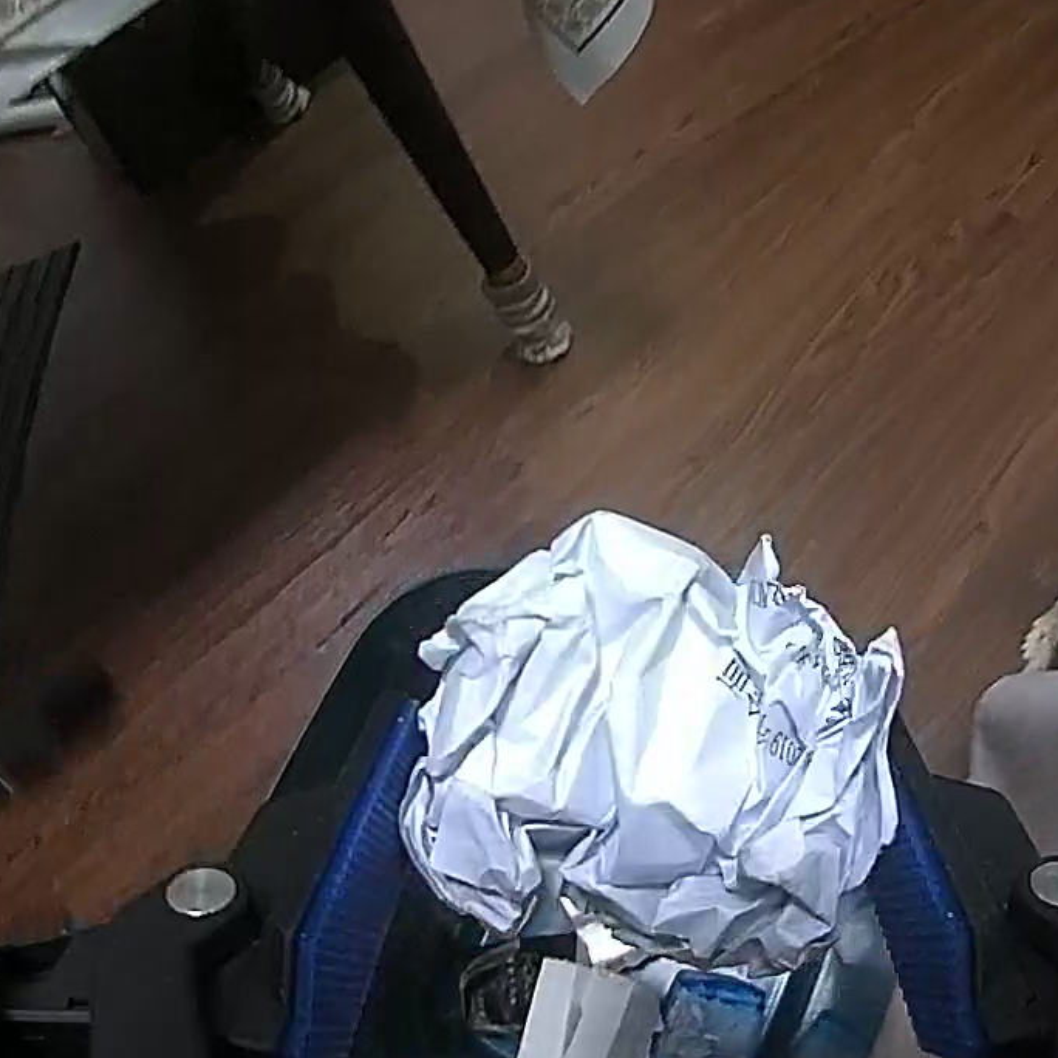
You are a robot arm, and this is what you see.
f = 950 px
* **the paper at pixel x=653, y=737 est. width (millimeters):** 51
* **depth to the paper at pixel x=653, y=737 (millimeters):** 93
